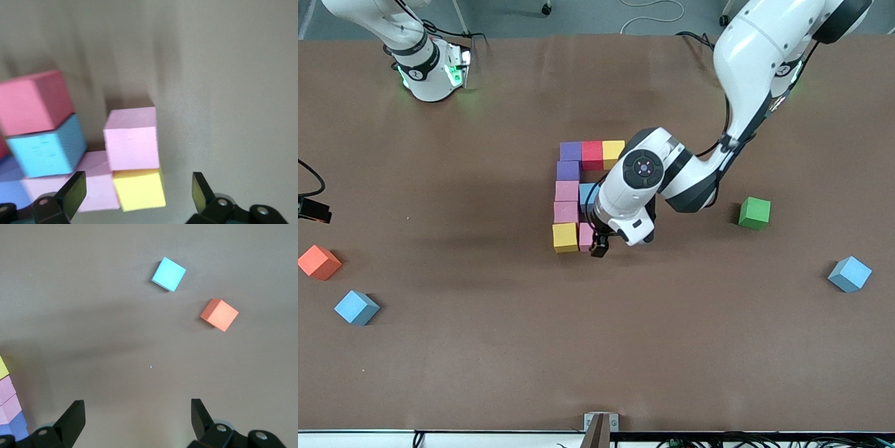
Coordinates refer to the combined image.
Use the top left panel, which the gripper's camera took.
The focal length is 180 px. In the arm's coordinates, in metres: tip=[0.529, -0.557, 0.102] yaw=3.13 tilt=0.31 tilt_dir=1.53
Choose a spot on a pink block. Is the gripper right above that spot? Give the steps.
Pink block: pixel (130, 138)
Where the gripper would land: (141, 153)
Error right in the picture ≈ -0.011 m
Error up in the picture ≈ 0.020 m
Picture right, in the arm's axes = (cos(yaw), sin(yaw)) = (cos(3.13), sin(3.13)) = (-1.000, 0.012)
Picture up, in the arm's axes = (-sin(yaw), cos(yaw)) = (-0.012, -1.000)
Move = error right * picture right + error up * picture up = -0.011 * (-1.000, 0.012) + 0.020 * (-0.012, -1.000) = (0.011, -0.020) m
Goal = tip + move = (0.529, -0.557) + (0.011, -0.020) = (0.540, -0.577) m
Length of the move = sqrt(0.011^2 + (-0.020)^2) = 0.023 m
Lined up (within 0.02 m)? 0.023 >= 0.02, so no
